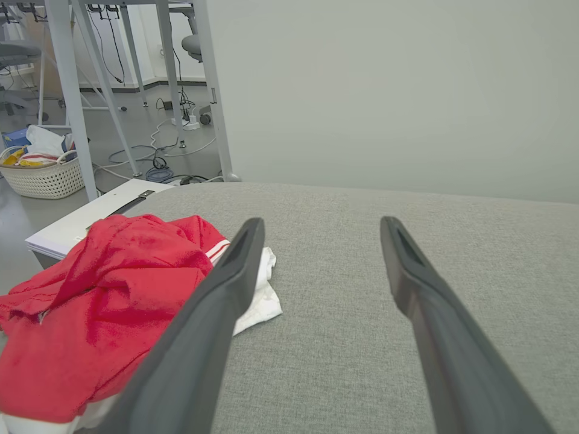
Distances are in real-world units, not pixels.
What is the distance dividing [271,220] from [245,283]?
301 mm

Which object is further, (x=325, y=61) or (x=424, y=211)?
(x=325, y=61)

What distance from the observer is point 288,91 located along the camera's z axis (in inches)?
24.35

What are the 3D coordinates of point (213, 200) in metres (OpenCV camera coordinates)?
(-0.113, -0.025, 0.445)

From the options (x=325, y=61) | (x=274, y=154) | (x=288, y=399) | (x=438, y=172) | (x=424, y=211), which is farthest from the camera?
(x=274, y=154)

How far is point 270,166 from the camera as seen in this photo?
0.740 metres

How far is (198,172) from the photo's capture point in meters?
1.387

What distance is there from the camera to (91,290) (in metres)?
0.207

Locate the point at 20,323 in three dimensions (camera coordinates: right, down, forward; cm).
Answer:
(-19.0, 7.6, 21.5)

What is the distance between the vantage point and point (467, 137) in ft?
1.893

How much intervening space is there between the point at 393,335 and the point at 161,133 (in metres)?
1.928

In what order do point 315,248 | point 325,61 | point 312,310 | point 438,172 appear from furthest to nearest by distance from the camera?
point 438,172, point 325,61, point 315,248, point 312,310

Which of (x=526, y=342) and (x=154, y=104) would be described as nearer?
(x=526, y=342)

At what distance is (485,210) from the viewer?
387 mm

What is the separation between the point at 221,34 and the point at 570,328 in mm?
697

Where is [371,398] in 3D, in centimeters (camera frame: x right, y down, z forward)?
(5.7, 12.7, 20.3)

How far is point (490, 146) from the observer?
1.891 feet

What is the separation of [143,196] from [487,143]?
860 mm

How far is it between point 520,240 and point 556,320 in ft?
0.377

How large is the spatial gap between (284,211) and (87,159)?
92.9cm

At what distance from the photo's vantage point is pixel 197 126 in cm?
191.6

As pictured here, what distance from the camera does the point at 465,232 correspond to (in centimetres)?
34.0

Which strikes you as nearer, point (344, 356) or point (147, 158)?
point (344, 356)
